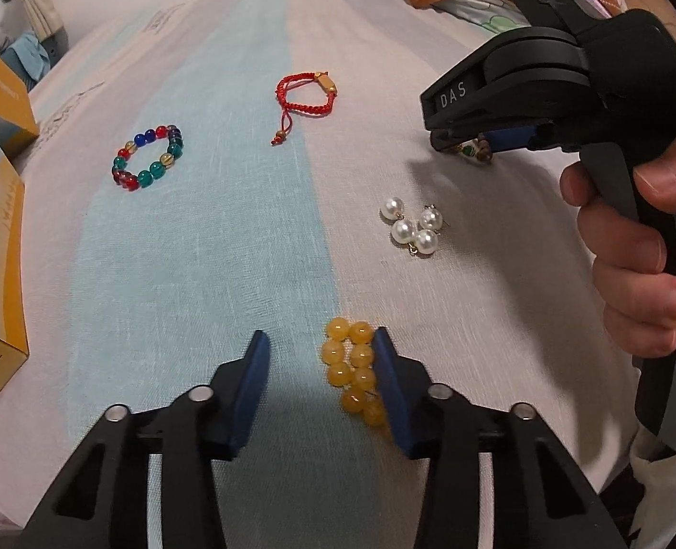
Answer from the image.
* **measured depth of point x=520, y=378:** 11 cm
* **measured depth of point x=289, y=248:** 13 cm
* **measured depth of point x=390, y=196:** 15 cm
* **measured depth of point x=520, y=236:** 14 cm
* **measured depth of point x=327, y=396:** 10 cm
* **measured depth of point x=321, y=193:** 15 cm
